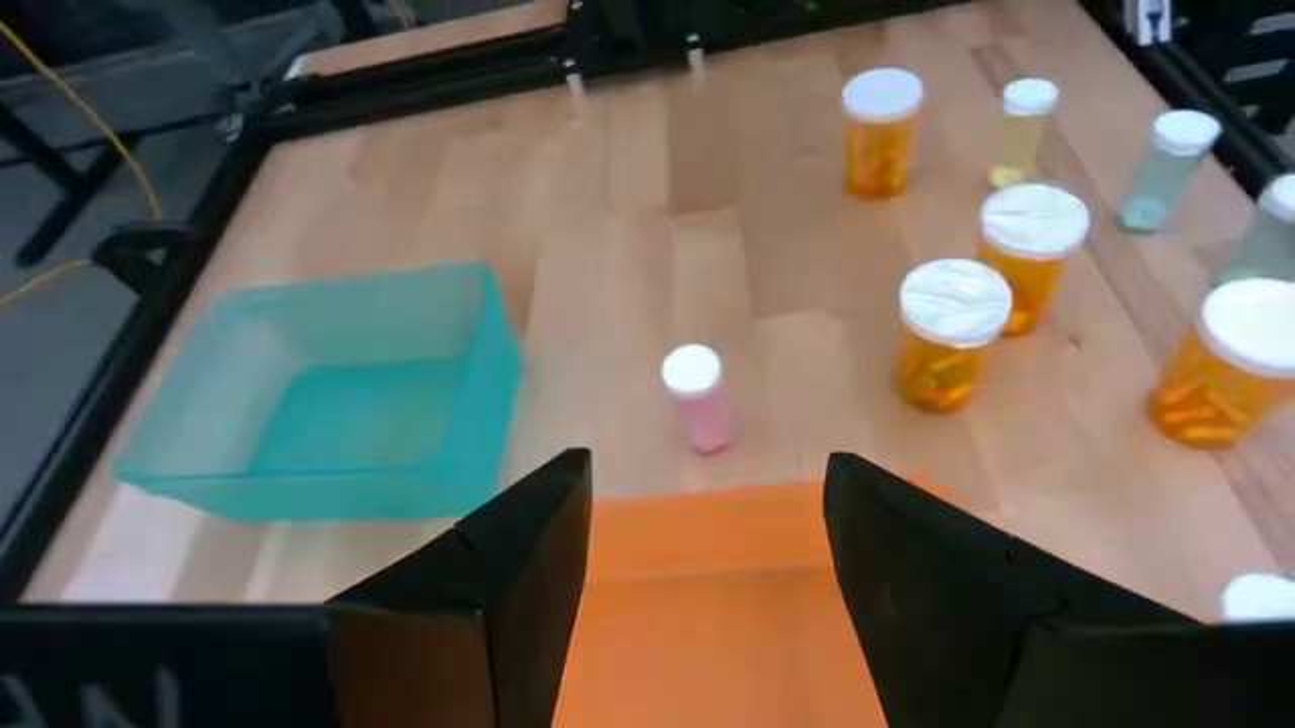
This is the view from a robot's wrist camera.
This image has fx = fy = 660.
<question>If the image were mistakenly rotated a full 360 degrees, which side of centre would the round white cap at pixel [1037, 221] land on, right or left?</question>
<answer>right</answer>
<question>Which way does the round white cap at pixel [1037, 221] travel if it's shoved outward, away from the photo's middle, right or left?</question>
<answer>right</answer>
